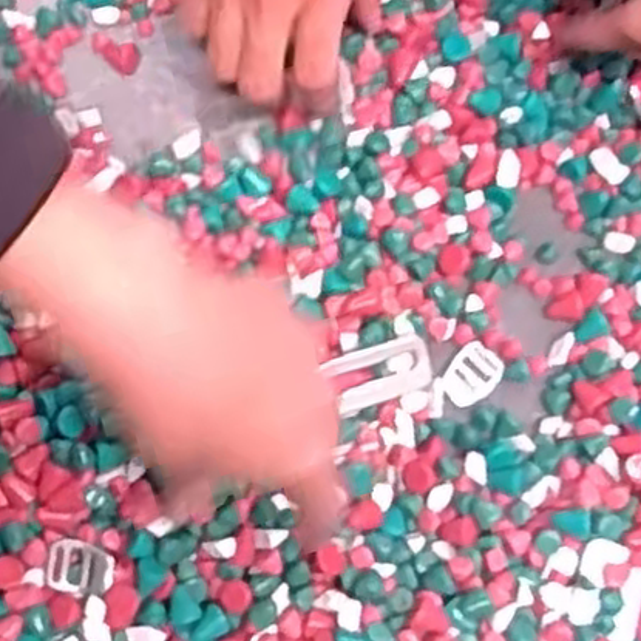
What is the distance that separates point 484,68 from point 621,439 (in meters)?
0.186

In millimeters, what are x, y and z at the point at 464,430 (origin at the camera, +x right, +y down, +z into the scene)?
(65, 50, 498)

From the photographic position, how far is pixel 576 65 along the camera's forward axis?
54.2 centimetres

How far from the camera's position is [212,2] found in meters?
0.469

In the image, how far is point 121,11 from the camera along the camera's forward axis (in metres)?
0.522

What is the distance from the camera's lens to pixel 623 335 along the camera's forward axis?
511mm

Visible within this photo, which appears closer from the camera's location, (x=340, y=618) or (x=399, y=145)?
(x=340, y=618)

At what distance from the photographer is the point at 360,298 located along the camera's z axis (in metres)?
0.493

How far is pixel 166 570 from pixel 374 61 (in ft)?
0.855

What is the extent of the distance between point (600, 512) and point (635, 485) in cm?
2.1

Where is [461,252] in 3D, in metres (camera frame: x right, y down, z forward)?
(0.064, -0.031, 0.512)

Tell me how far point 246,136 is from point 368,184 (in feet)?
0.209

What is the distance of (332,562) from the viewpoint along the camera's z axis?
0.462m

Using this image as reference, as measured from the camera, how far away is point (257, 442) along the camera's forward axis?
33.0 centimetres

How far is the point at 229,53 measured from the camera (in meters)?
0.480

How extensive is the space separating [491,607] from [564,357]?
12.5cm

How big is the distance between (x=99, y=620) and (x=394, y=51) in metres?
0.298

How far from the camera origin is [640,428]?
49.0 cm

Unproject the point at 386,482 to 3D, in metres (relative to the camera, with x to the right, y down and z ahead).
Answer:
(0.029, 0.073, 0.487)

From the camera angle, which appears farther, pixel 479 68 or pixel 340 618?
pixel 479 68
